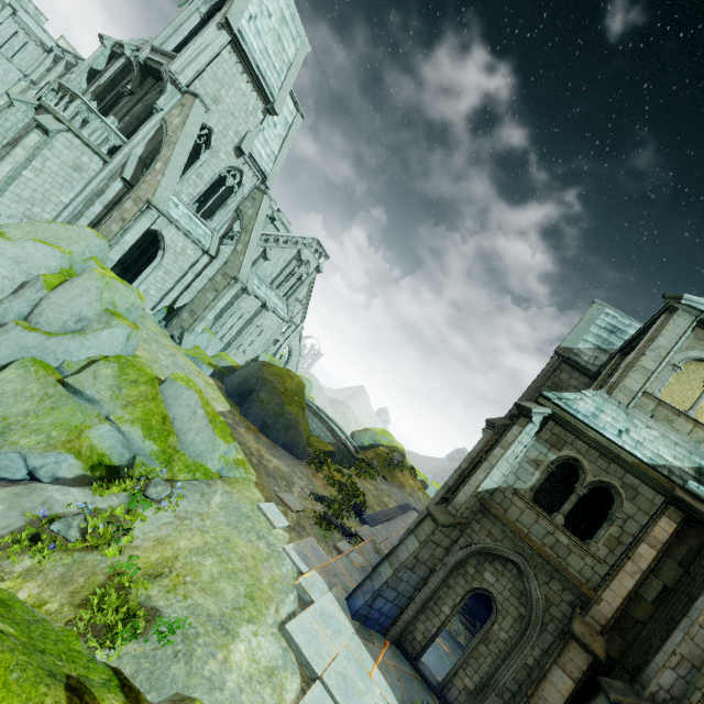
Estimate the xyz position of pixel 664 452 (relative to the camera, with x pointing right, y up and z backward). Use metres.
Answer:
(8.78, -2.82, -9.88)

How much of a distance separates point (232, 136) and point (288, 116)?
6148 mm

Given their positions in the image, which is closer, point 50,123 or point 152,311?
point 50,123

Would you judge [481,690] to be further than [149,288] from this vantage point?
No

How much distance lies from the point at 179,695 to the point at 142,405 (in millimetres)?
9798

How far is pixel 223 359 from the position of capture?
25891 millimetres

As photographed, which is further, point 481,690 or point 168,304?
point 168,304

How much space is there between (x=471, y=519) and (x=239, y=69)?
25756mm

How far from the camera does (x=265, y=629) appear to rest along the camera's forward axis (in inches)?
296

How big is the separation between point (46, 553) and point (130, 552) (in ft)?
4.77

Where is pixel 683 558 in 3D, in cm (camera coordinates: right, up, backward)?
(833, -518, -884)

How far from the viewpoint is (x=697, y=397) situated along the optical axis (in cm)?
1075

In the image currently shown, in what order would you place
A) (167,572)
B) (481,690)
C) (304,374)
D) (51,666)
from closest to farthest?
(51,666), (167,572), (481,690), (304,374)

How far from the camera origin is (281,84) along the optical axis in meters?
22.8

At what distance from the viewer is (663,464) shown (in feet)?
31.1

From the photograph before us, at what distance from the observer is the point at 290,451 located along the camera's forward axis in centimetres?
2017

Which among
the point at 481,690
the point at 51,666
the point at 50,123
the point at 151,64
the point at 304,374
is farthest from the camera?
the point at 304,374

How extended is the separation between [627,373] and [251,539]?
12.7 metres

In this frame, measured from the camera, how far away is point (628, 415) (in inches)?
422

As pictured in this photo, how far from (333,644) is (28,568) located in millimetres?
6608

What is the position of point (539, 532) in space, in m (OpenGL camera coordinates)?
(5.26, -5.07, -9.87)

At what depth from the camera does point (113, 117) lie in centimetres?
2056

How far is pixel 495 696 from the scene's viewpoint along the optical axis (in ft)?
29.6
